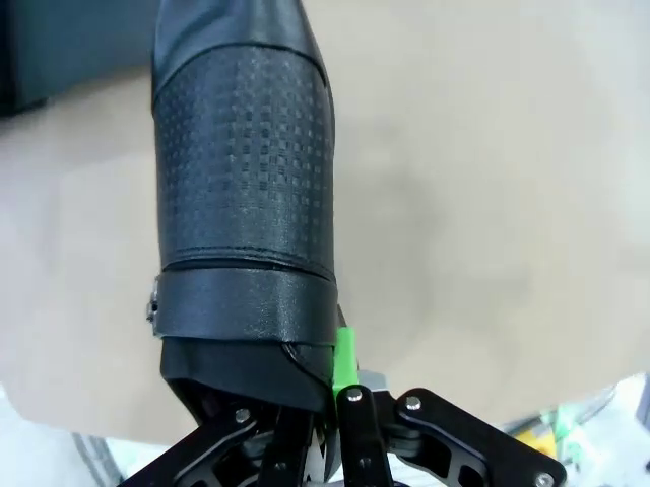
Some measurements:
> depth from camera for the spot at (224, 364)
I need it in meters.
Approximately 0.101 meters.
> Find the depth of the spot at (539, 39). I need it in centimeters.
Approximately 28.6 centimeters.
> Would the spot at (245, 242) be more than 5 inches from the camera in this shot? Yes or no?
No.
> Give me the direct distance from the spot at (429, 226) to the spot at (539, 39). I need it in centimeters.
Approximately 23.3 centimeters.
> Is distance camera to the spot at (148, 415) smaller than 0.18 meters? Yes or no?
No.
